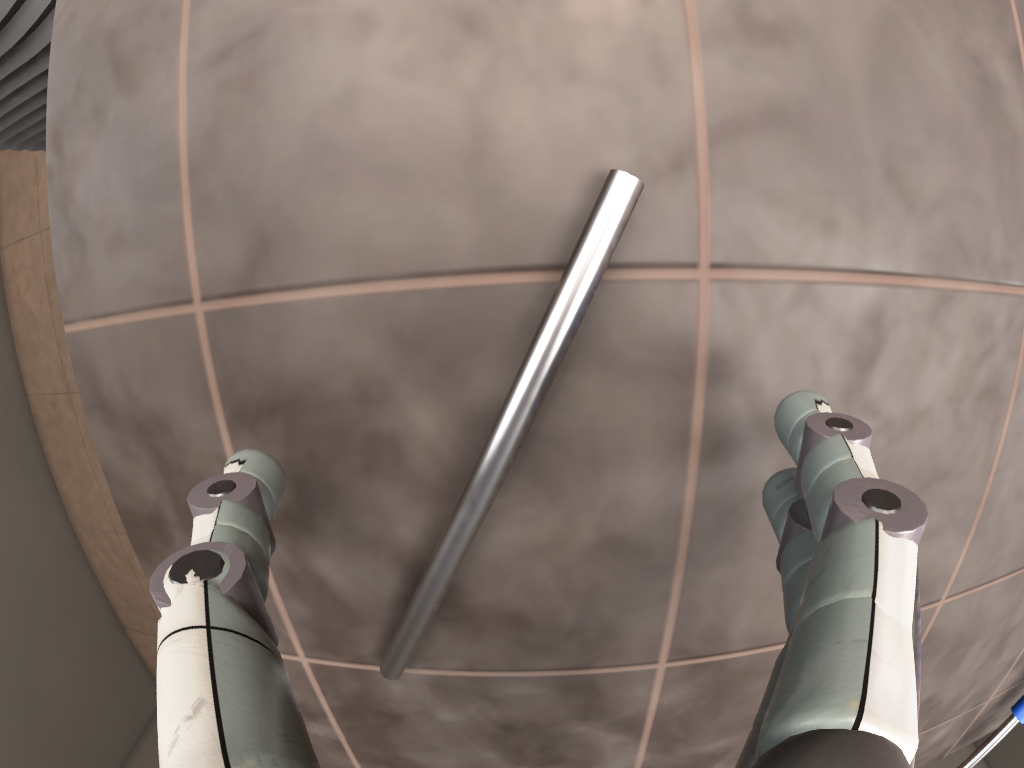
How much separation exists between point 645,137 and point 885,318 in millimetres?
101

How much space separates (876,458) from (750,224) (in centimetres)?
10.2

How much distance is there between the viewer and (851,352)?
0.463 feet

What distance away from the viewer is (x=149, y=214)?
134mm

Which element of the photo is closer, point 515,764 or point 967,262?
point 967,262

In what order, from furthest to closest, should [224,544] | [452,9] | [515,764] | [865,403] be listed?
1. [515,764]
2. [865,403]
3. [452,9]
4. [224,544]

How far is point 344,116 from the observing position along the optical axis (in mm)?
125

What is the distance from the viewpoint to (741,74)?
11.7 cm

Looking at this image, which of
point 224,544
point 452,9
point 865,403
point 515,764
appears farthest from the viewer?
point 515,764

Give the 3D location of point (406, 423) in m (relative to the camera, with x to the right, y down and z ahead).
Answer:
(-0.033, 0.012, 0.154)

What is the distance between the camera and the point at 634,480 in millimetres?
158

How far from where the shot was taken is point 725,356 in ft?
0.47

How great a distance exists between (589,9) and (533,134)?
0.138 ft

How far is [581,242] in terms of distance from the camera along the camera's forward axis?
0.13 metres

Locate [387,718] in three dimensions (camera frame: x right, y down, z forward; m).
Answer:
(-0.061, 0.165, 0.206)

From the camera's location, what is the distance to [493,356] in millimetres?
146

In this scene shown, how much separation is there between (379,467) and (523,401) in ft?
0.18

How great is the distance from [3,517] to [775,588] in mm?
1750

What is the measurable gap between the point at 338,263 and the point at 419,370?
40 millimetres

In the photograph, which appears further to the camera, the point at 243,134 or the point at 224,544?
the point at 243,134

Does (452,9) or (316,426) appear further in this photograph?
(316,426)

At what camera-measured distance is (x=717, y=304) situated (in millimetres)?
139

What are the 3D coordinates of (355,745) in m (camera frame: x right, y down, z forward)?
(-0.085, 0.197, 0.217)
